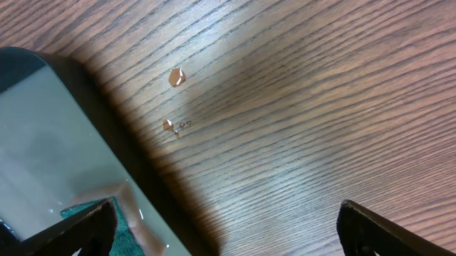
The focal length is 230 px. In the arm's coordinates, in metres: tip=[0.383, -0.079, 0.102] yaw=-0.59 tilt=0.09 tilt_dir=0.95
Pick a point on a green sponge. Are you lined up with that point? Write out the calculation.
Green sponge: at (122, 237)
Where the gripper would land: (226, 126)
Error right in the image ≈ -0.095 m
Error up in the image ≈ -0.104 m
Image right, in the arm's axes = (cos(yaw), sin(yaw)) = (cos(-0.59), sin(-0.59)) = (0.831, -0.556)
Image up, in the arm's axes = (-sin(yaw), cos(yaw)) = (0.556, 0.831)
Move = error right × image right + error up × image up = -0.095 × (0.831, -0.556) + (-0.104) × (0.556, 0.831) = (-0.137, -0.034) m
New position = tip + move = (0.383, -0.079) + (-0.137, -0.034) = (0.246, -0.113) m
Length of the move = √((-0.137)² + (-0.034)²) = 0.141 m
Lined up (within 0.02 m)? 0.141 ≥ 0.02, so no
